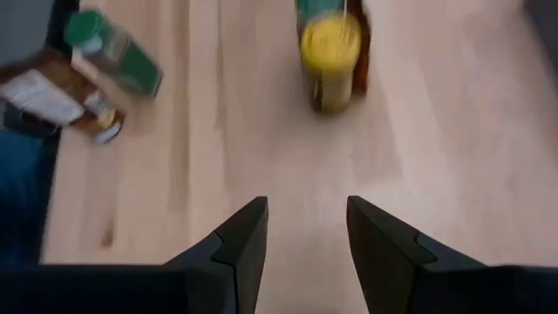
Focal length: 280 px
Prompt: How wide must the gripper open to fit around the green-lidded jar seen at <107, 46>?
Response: 5.0 cm

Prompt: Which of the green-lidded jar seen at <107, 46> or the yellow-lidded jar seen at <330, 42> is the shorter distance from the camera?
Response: the yellow-lidded jar

